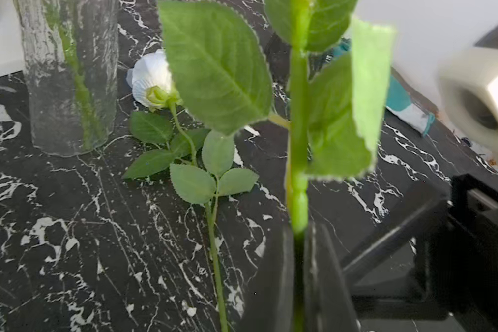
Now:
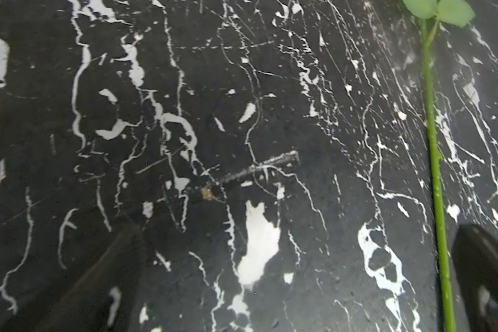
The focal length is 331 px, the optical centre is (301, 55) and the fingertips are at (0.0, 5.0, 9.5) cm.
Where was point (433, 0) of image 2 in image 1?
[212, 181]
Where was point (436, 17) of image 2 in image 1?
[215, 196]
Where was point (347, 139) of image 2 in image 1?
out of view
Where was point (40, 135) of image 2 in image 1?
out of view
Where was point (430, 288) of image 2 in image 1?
out of view
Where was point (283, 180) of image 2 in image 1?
out of view
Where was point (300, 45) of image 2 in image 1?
[73, 284]
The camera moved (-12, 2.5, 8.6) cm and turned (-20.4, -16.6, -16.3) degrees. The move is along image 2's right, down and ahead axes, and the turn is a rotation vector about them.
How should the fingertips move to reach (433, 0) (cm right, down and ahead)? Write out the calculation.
Same point in image 1: (212, 181)
Lens distortion: small
Corrected for the turn = (212, 181) rotated by (20.4, 16.6, 16.3) degrees = (299, 42)
Parallax in x = 299 − 433 = -134 px
Pixels from centre = 299 − 301 = -2 px
Depth = (focal length × move right − pixels from centre × move ahead) ÷ parallax = (331 × (-12) − (-2) × 8.6) ÷ (-134) = (-3972 − (-17.2)) ÷ (-134) = -3954.8 ÷ (-134) = 29.5 cm
Right of the camera ≈ 11.9 cm
Down from the camera ≈ -4.6 cm
Offset = (right, down, depth) − fingertips = (11.9, -4.6, 29.5) − (0.0, 5.0, 9.5) = (11.9, -9.6, 20.0) cm
Would closing now pinch that exact spot? no
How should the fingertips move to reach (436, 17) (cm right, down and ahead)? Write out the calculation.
Same point in image 1: (215, 196)
Lens distortion: small
Corrected for the turn = (215, 196) rotated by (20.4, 16.6, 16.3) degrees = (299, 55)
Parallax in x = 299 − 436 = -137 px
Pixels from centre = 299 − 301 = -2 px
Depth = (focal length × move right − pixels from centre × move ahead) ÷ parallax = (331 × (-12) − (-2) × 8.6) ÷ (-137) = (-3972 − (-17.2)) ÷ (-137) = -3954.8 ÷ (-137) = 28.9 cm
Right of the camera ≈ 11.8 cm
Down from the camera ≈ -3.1 cm
Offset = (right, down, depth) − fingertips = (11.8, -3.1, 28.9) − (0.0, 5.0, 9.5) = (11.8, -8.1, 19.4) cm
Would closing now pinch that exact spot? no
